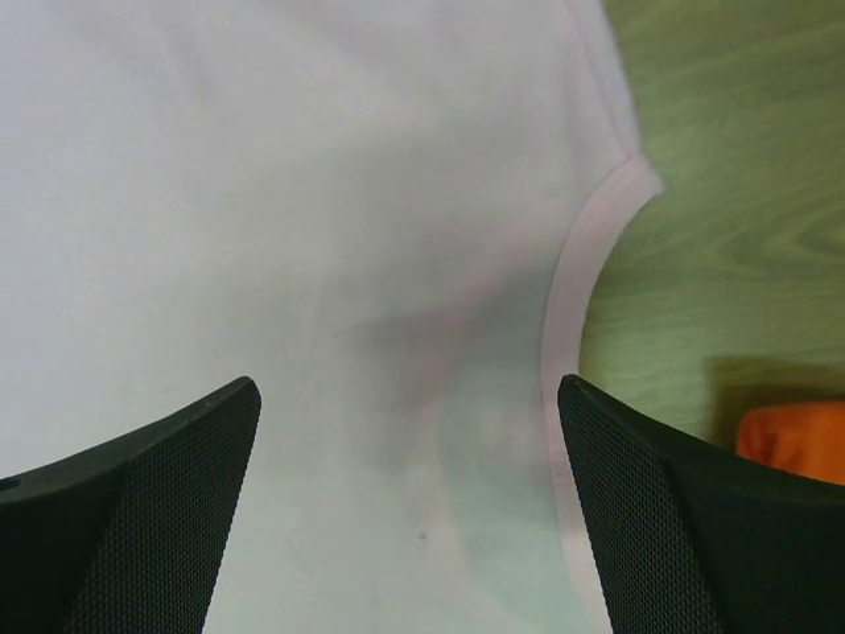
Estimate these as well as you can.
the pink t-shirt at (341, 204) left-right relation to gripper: left
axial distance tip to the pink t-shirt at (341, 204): 7 centimeters
